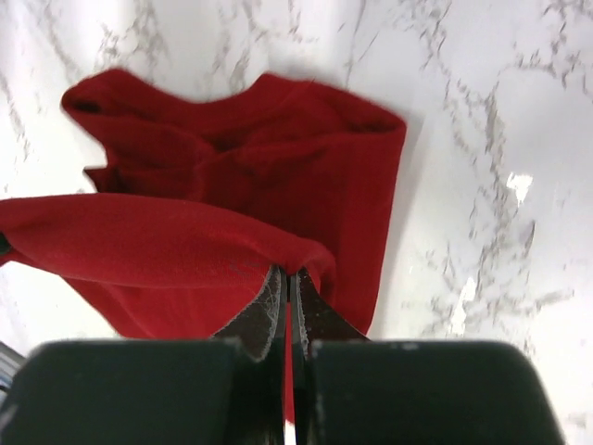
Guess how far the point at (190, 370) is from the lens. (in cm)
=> Depth: 3.2cm.
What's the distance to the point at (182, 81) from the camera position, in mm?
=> 249mm.
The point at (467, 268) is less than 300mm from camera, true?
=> yes
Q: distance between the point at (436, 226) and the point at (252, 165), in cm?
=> That's roughly 11.9cm.
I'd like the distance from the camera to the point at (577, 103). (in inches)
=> That's 6.4in.
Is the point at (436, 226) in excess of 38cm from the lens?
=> no
